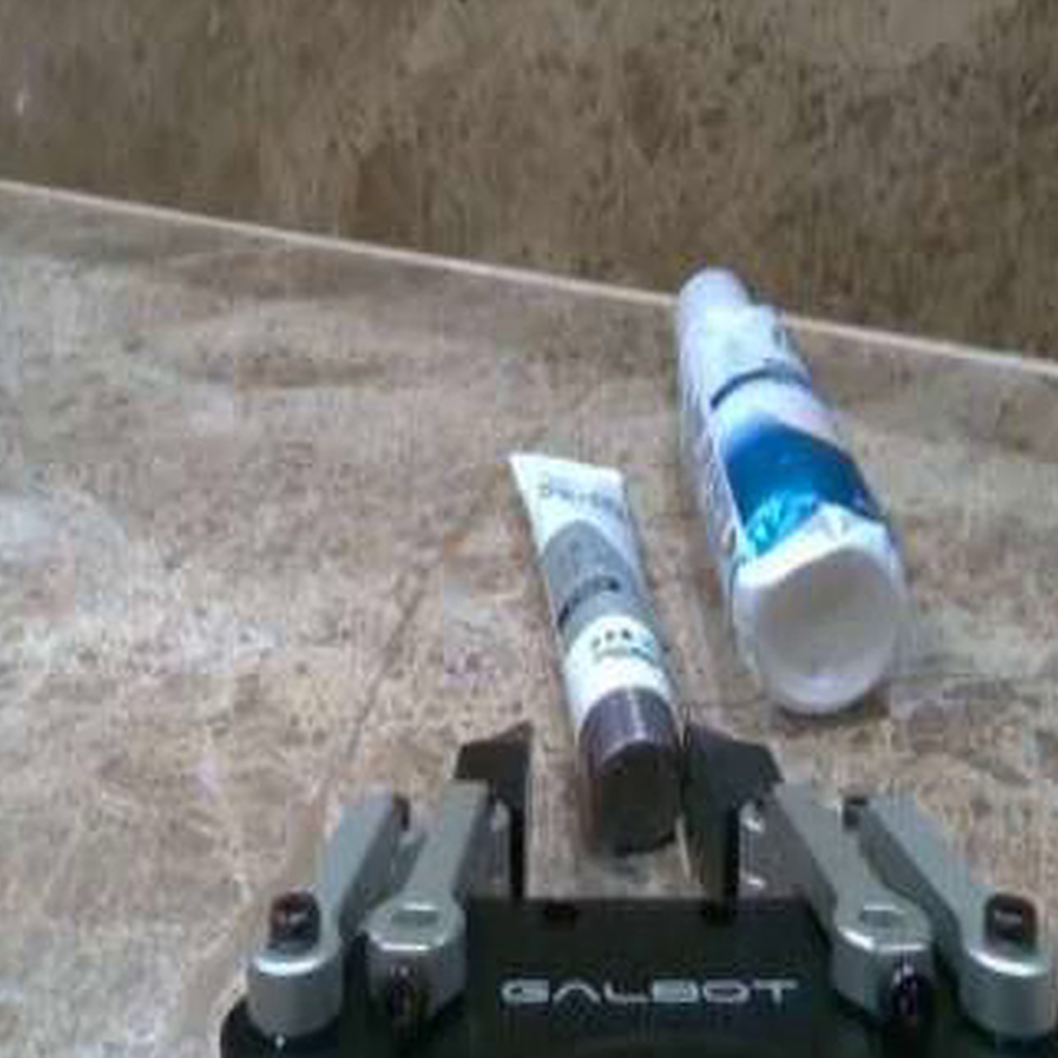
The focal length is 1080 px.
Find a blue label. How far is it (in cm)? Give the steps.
Location: (777, 497)
Endpoints: (734, 495), (851, 463)
Span in the image = sqrt((851 - 734)^2 + (495 - 463)^2) = 121 px
True span ≈ 2.7 cm
Depth = focal length * true span / span in the image = 1080 * 2.7 / 121 = 24.1 cm
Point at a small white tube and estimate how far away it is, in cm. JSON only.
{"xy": [596, 609], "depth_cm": 24.2}
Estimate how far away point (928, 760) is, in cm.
23.1
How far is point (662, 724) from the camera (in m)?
0.21
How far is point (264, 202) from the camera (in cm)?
48.9
